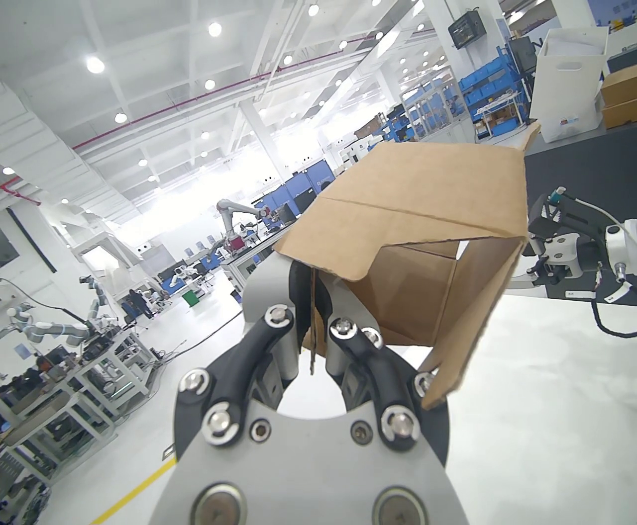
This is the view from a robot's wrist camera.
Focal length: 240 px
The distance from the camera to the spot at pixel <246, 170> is 314.7 inches.
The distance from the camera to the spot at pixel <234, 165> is 312.7 inches.
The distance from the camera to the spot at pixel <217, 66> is 216.8 inches.
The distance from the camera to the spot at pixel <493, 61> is 187.3 inches.
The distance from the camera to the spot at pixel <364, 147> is 184.6 inches.
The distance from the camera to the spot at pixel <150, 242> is 296.2 inches.
